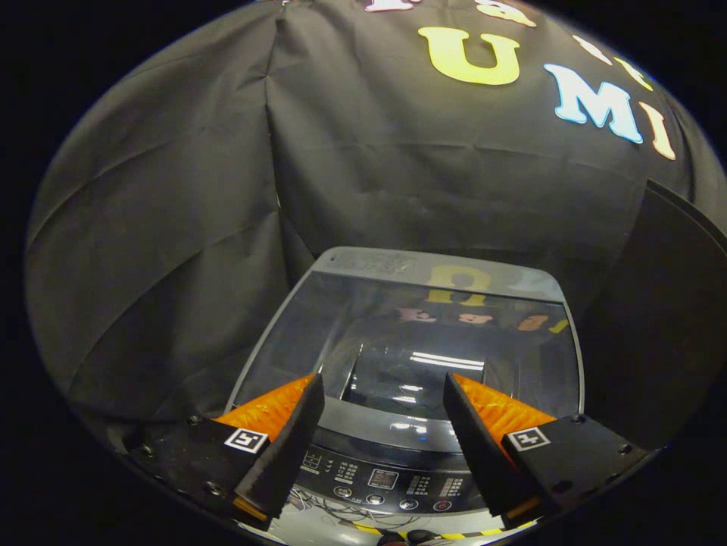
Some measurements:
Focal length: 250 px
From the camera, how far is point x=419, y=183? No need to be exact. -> approx. 66 centimetres
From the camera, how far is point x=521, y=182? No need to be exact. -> approx. 58 centimetres
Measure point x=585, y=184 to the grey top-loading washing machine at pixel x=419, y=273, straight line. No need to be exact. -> approx. 71 centimetres
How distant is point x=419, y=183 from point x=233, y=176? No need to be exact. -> approx. 51 centimetres
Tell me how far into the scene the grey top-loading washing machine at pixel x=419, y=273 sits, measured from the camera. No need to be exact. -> approx. 32 centimetres
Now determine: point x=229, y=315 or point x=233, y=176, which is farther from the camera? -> point x=229, y=315
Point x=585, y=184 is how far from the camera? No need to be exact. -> approx. 49 centimetres
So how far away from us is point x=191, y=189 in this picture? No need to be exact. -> approx. 46 centimetres
